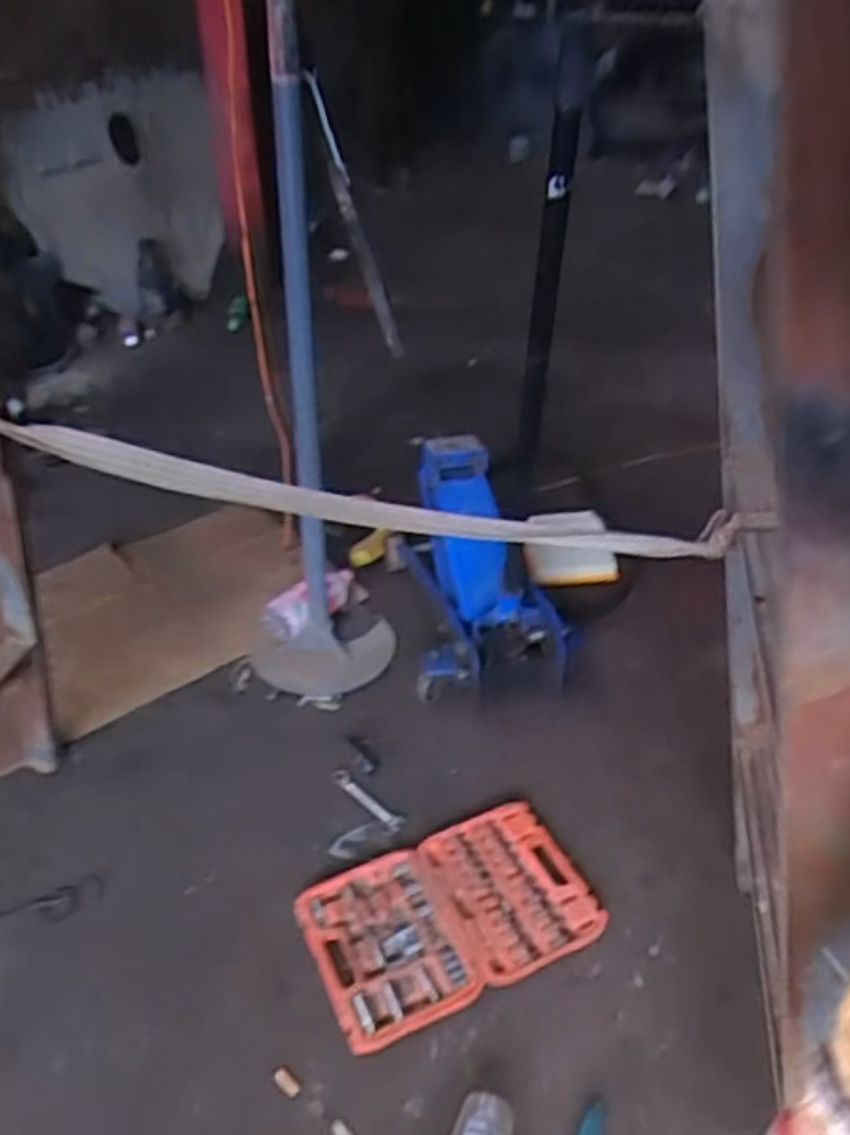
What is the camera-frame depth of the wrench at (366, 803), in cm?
141.9
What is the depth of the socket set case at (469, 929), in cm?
125.4
